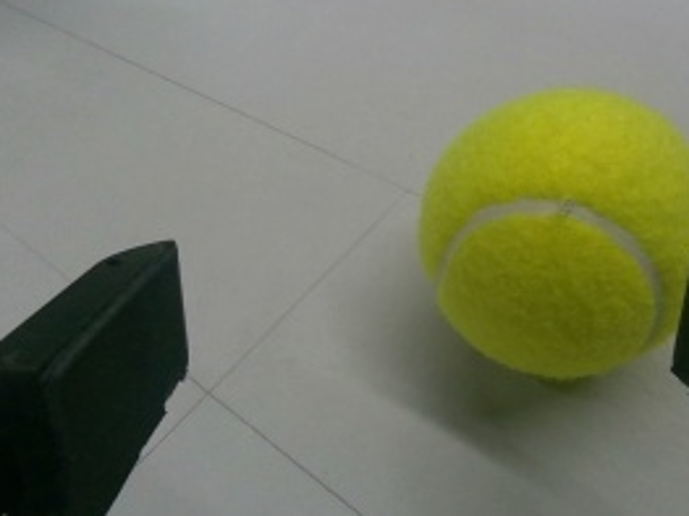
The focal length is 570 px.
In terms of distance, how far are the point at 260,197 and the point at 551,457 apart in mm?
124

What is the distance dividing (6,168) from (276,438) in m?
0.162

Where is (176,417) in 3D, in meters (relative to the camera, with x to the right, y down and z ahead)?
(-0.043, 0.042, 0.153)

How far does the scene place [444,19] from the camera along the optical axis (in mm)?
267

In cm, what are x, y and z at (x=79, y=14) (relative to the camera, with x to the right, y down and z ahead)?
(-14.0, -13.0, 30.5)

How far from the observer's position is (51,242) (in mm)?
199

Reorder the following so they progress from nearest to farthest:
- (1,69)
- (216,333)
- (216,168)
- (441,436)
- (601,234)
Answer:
(601,234) < (441,436) < (216,333) < (216,168) < (1,69)

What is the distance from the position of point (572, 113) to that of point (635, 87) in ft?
0.436

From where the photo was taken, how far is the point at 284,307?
0.171m

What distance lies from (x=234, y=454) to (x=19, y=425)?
8.9 centimetres

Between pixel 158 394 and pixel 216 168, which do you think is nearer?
pixel 158 394

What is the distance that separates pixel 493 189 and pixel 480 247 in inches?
0.47

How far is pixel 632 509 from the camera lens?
0.125 metres

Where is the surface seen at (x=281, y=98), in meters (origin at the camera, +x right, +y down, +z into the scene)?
(-0.026, -0.067, 0.239)

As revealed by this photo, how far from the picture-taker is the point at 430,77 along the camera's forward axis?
9.36 inches

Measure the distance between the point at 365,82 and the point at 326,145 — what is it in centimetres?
4.3

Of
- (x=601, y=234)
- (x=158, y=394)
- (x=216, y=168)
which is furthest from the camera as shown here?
(x=216, y=168)

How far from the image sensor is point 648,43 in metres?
0.240

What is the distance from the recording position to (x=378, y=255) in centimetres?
18.0

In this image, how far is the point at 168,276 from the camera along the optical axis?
89 mm

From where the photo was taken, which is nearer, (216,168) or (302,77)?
(216,168)

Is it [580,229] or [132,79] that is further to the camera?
[132,79]

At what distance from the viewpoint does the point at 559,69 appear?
233 mm
